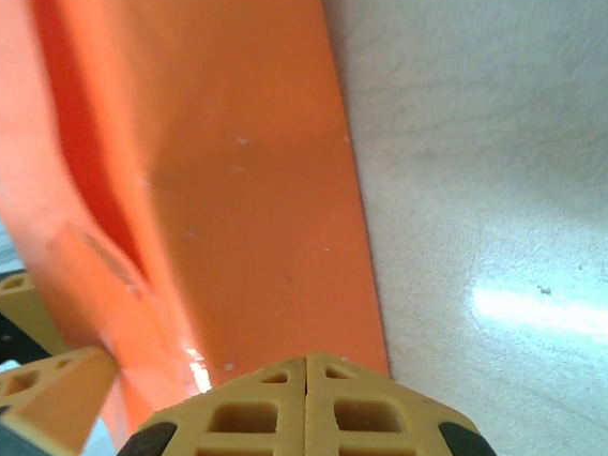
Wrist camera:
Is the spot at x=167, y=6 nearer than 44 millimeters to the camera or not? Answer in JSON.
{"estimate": false}

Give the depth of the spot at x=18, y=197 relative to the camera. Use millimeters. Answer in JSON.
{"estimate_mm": 149}

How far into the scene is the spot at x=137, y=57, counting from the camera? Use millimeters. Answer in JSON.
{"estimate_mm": 82}

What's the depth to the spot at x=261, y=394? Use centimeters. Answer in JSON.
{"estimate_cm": 7.4}

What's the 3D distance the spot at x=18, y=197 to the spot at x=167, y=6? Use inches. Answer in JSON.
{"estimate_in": 4.1}

